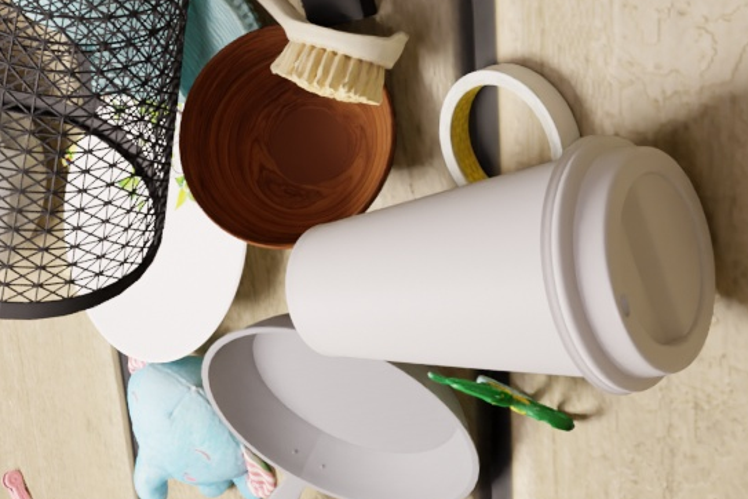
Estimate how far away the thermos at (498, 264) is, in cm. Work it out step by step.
Edge pixels: (292, 248), (714, 302)
True span parallel to the image plane ≈ 23.5 cm
Span in the image = √((714 − 292)² + (302 − 248)²) = 425 px
Focal length ≈ 1260 px
Distance from the camera = focal length × true span ÷ span in the image = 1260 × 23.5 ÷ 425 = 69.7 cm
